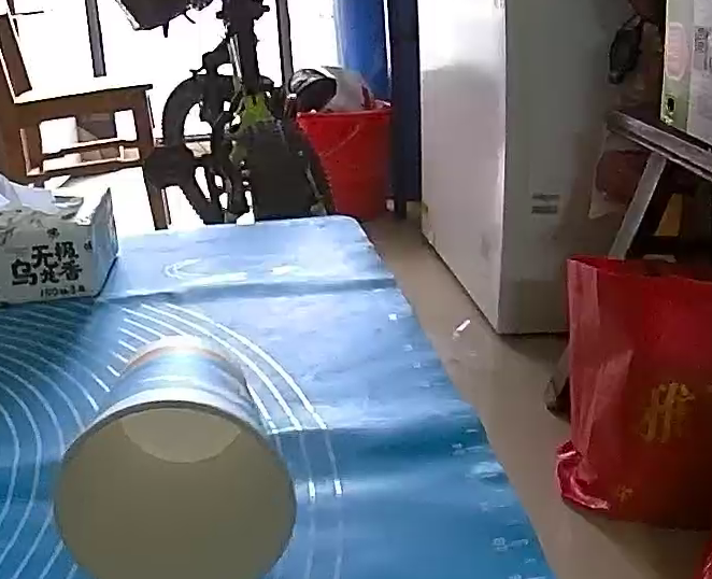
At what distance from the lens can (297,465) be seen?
0.307 m

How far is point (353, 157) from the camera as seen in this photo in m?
2.077

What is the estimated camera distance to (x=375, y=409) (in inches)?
13.76

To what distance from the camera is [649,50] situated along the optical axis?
1.207 m

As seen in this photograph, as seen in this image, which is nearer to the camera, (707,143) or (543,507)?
(707,143)

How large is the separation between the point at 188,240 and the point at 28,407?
24.3cm

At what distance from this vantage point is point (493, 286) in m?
1.541

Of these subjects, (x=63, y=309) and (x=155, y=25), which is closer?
(x=63, y=309)

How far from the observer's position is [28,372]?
386mm

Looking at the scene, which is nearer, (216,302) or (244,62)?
(216,302)

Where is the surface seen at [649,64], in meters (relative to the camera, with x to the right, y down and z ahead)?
(0.474, -0.373, 1.203)

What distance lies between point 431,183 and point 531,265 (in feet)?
1.752

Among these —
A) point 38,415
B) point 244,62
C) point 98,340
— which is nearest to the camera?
point 38,415

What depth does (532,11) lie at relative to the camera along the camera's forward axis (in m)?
1.284

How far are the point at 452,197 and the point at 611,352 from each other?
846 millimetres

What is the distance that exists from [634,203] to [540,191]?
29.4 centimetres

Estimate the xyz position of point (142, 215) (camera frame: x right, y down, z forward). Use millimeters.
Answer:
(-552, -203, 2077)

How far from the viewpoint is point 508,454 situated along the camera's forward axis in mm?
1189

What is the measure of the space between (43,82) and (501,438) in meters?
2.264

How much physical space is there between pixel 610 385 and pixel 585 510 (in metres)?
0.189

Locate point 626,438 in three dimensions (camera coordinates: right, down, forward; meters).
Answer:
(0.352, 0.176, 0.988)

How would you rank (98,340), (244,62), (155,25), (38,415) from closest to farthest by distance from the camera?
(38,415)
(98,340)
(244,62)
(155,25)

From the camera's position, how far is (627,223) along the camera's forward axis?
3.711 feet
